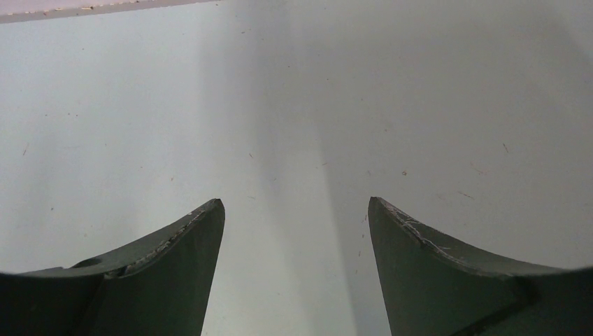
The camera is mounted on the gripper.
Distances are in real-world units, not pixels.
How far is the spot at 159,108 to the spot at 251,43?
0.124 meters
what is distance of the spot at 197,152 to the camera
0.292 meters
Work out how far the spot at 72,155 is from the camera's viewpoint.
0.293 meters
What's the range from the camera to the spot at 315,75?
0.322 meters
